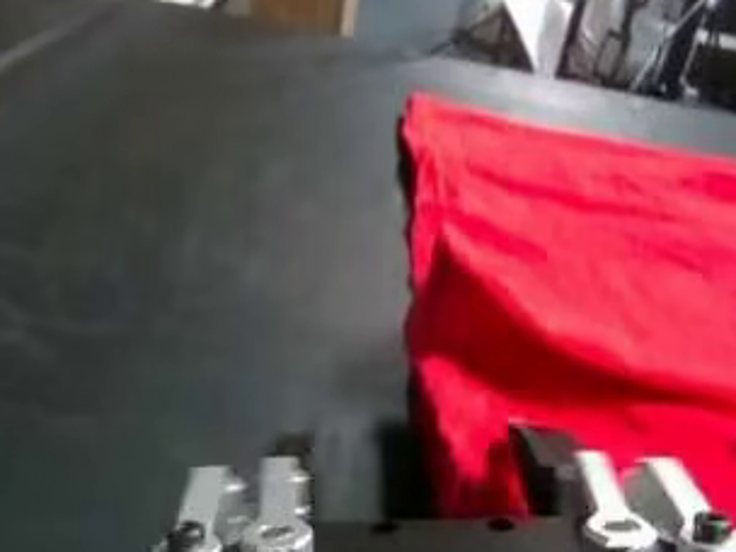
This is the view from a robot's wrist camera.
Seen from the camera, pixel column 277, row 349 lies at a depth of 0.27 m.
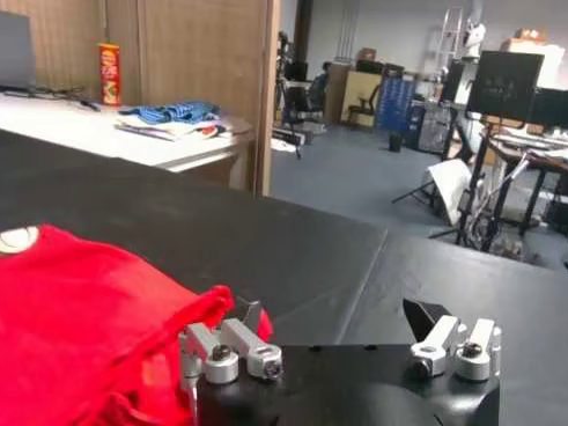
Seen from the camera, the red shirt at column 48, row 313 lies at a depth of 0.29 m.
